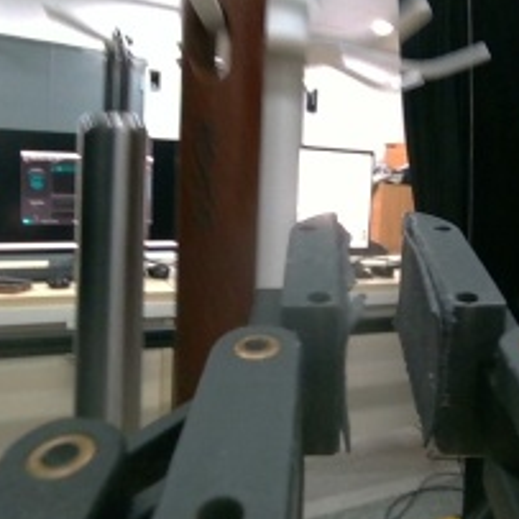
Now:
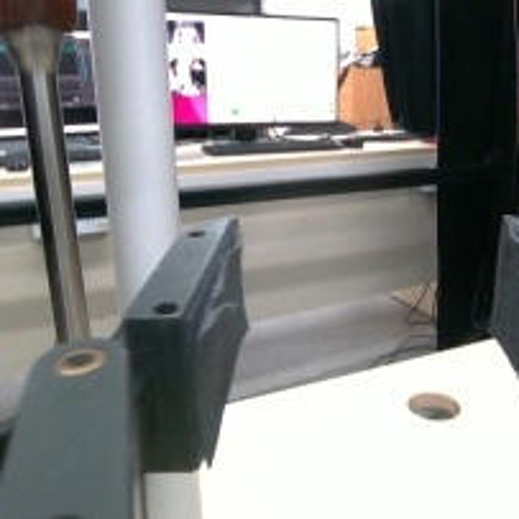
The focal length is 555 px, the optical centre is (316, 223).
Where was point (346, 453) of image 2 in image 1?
out of view
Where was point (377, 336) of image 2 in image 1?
[398, 471]
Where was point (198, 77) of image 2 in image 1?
hidden
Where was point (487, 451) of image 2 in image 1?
out of view
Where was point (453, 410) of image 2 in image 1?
out of view
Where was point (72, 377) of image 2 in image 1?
on the gripper
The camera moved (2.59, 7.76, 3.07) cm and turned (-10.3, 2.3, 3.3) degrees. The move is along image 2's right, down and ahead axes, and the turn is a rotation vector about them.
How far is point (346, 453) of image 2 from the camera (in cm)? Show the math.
In image 1: out of view, so can't triangulate
Estimated depth: about 43.9 cm
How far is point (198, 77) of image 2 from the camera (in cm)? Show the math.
In image 1: hidden, so can't triangulate
Estimated depth: about 164.4 cm
